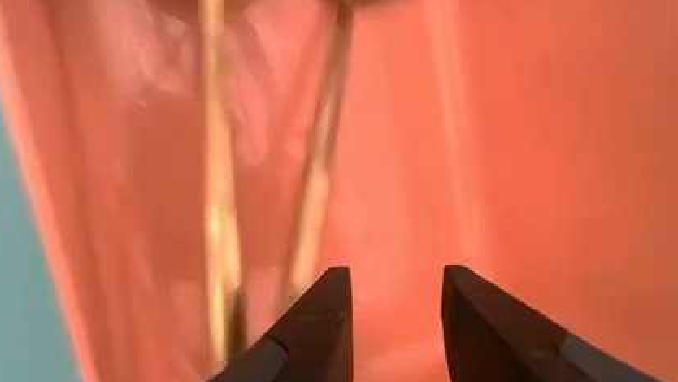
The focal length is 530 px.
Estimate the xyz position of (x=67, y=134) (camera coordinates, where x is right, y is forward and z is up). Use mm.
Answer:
(-65, 128, 14)

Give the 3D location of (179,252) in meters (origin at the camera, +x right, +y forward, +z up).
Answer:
(-0.047, 0.158, -0.019)

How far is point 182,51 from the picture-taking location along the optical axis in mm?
153

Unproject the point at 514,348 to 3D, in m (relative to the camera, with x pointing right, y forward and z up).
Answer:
(0.024, 0.070, -0.021)

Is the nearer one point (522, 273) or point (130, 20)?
point (130, 20)

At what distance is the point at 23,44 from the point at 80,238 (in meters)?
0.043

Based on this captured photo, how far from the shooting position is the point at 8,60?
3.93 inches

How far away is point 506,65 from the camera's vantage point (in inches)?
6.42

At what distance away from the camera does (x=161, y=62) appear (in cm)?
15.2

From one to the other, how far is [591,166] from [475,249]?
56 millimetres

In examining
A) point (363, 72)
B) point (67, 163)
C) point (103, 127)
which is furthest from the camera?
point (363, 72)

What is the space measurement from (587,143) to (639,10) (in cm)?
3.5

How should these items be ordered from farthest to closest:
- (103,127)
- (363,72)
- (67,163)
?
(363,72)
(103,127)
(67,163)

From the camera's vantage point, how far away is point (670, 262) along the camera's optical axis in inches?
5.00

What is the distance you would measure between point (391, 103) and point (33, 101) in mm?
104

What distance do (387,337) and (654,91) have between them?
0.109 metres

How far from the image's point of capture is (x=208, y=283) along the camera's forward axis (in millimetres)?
158

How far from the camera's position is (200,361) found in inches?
6.37

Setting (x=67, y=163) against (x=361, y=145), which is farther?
(x=361, y=145)

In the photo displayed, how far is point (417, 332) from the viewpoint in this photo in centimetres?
18.2

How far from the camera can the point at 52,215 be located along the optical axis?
105 millimetres

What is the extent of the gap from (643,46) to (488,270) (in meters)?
0.092
